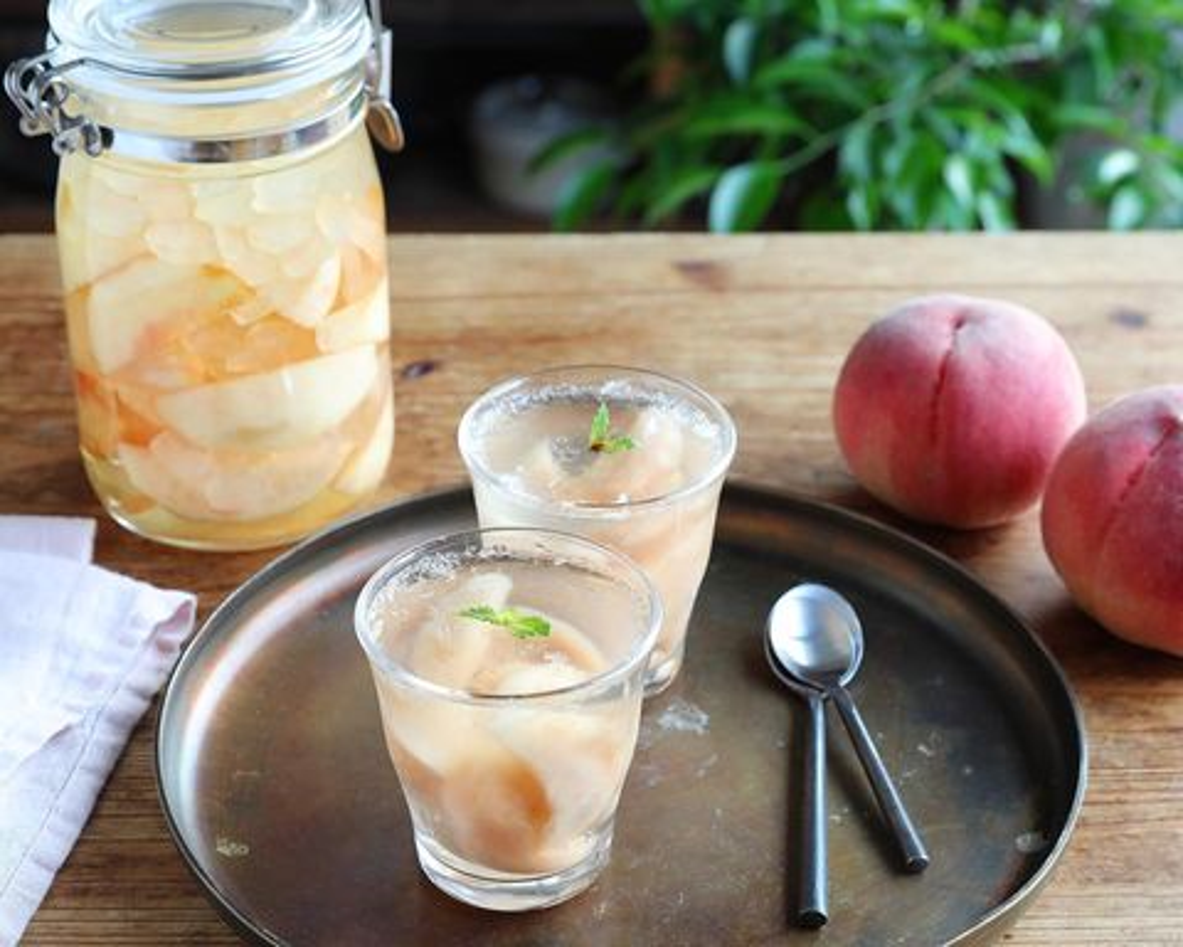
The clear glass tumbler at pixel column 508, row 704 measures 3 in across.
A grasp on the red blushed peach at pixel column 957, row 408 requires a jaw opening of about 3 in.
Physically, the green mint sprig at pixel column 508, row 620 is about 1 in in length.
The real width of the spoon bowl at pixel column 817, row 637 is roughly 1 in.
